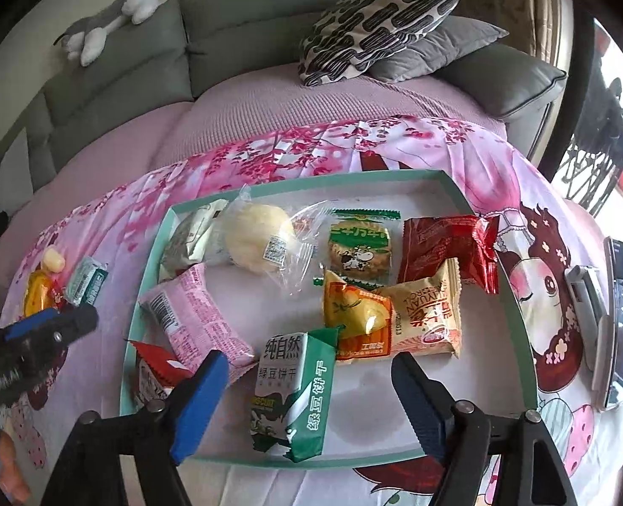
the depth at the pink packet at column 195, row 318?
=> 157 mm
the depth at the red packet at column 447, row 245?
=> 162 mm
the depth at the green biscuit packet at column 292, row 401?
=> 117 mm
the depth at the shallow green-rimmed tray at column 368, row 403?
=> 144 mm
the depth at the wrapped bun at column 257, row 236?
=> 191 mm
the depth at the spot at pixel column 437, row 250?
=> 167 mm
